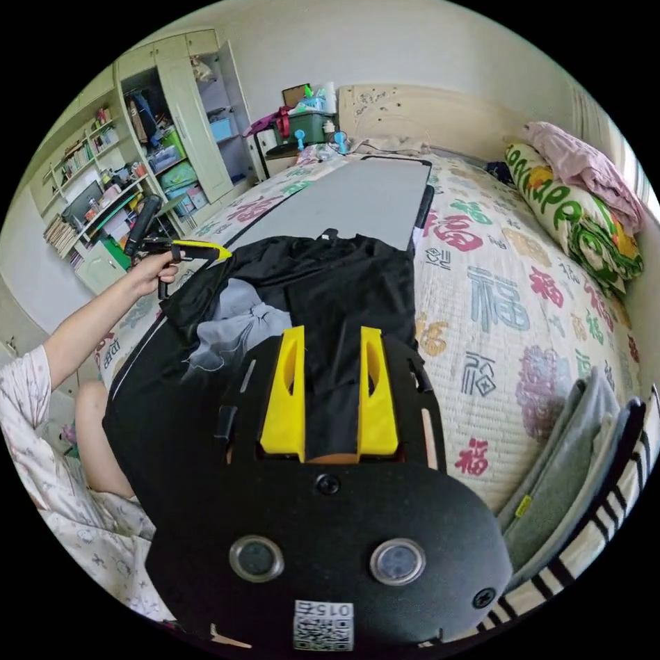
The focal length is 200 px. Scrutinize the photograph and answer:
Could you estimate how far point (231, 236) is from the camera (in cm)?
61.0

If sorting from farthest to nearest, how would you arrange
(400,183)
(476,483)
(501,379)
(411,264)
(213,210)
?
(213,210) > (400,183) > (411,264) > (501,379) > (476,483)

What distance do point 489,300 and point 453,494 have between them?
0.430m

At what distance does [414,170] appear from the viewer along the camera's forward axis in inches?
31.84

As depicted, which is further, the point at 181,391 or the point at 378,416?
the point at 181,391

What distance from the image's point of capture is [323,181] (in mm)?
773

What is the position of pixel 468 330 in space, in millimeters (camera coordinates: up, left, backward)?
(0, -249, -302)

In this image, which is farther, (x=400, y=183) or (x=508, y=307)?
(x=400, y=183)

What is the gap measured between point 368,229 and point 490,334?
0.384 m

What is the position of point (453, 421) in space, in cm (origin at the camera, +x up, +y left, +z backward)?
(-13.2, -18.1, -23.4)

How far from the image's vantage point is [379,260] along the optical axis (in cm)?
38.0

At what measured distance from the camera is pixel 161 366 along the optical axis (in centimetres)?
33.0

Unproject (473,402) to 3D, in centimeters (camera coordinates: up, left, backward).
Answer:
(-10.9, -22.0, -24.1)

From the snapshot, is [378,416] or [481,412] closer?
[378,416]

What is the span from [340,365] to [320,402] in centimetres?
6.0

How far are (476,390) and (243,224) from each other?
2.799 feet

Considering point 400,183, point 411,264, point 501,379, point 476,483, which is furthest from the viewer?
point 400,183

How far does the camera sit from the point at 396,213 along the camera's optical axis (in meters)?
0.514

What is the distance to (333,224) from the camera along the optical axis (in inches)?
20.21

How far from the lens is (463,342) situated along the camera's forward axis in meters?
0.292

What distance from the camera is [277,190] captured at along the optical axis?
2.727ft

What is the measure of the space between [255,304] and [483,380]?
0.436 metres

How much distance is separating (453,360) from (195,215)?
118.42 inches
